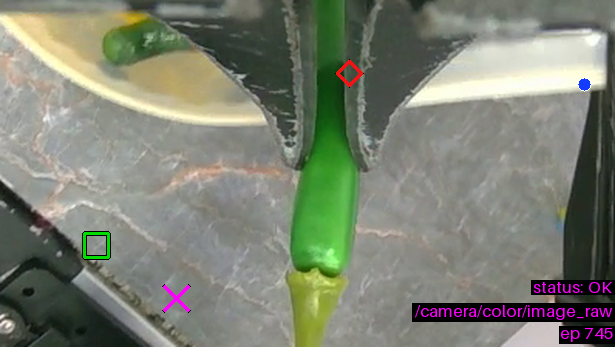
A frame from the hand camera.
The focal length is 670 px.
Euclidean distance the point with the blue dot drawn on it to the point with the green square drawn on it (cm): 28
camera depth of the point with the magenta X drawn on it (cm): 40
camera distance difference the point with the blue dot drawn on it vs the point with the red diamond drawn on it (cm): 7
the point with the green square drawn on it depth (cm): 36
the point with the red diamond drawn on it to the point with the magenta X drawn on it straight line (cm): 33
